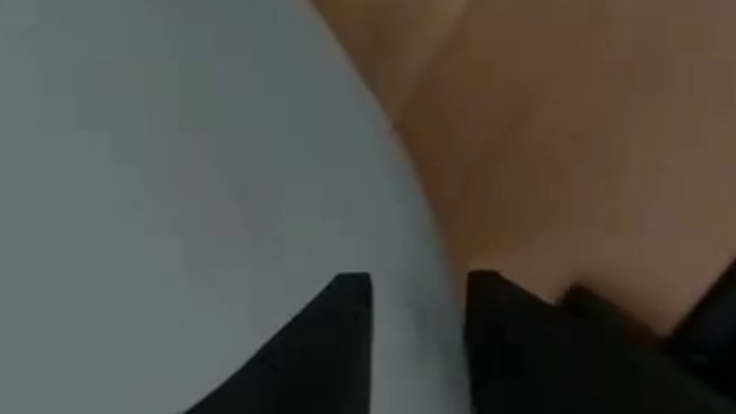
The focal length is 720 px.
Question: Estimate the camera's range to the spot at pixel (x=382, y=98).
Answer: 117 millimeters

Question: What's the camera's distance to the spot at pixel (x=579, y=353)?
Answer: 77 millimeters

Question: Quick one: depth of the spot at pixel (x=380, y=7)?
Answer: 111 millimeters

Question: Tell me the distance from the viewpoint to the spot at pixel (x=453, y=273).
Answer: 125 millimeters

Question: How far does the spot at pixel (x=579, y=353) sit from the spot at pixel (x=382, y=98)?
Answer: 56 millimeters

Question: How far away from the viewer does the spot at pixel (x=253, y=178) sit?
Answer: 123 millimeters

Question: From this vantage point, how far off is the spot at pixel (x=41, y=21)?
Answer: 118 millimeters

